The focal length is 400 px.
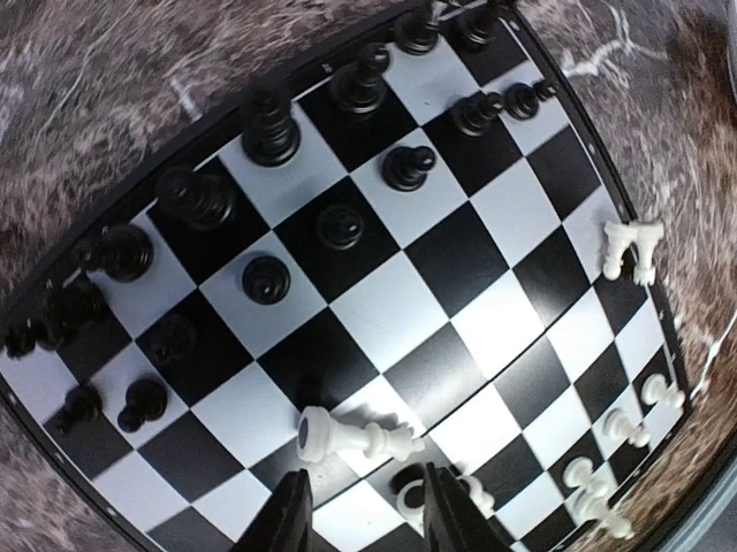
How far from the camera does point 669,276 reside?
0.605 feet

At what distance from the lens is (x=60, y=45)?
117 millimetres

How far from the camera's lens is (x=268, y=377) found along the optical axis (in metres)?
0.132

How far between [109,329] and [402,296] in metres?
0.105

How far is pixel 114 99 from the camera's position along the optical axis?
0.415 ft

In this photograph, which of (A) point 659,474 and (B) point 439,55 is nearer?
(B) point 439,55

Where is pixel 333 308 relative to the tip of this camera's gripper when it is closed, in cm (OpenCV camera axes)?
(-1.1, -4.4, 4.1)

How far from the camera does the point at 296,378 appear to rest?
13.3 cm

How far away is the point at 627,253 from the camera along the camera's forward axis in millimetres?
156

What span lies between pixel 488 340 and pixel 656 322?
0.352 feet

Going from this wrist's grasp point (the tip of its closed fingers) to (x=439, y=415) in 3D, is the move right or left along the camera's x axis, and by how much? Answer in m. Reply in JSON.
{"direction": "right", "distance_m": 0.029}

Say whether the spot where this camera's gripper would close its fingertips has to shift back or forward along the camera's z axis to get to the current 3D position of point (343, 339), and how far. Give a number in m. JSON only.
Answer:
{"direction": "forward", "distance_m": 0.043}

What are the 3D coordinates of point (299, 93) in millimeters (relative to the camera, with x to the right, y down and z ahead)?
(-20, -63, 124)

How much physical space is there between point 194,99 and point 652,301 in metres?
0.229

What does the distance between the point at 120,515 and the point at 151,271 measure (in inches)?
4.28

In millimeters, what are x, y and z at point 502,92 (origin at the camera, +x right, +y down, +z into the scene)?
(57, -73, 137)

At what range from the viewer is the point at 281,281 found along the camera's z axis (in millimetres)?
122

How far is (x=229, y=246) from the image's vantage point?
0.125 meters

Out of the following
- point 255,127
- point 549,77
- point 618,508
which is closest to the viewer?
point 255,127

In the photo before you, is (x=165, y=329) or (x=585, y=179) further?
(x=585, y=179)

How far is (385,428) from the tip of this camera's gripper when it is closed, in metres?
0.050

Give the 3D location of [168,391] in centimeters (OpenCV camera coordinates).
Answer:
(-6.7, 4.1, 12.6)

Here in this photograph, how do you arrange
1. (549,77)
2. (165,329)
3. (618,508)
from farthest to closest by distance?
(618,508), (549,77), (165,329)

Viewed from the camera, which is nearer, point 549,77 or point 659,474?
point 549,77

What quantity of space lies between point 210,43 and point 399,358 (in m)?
0.143

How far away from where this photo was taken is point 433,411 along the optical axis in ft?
0.472

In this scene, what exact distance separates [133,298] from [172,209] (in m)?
0.052
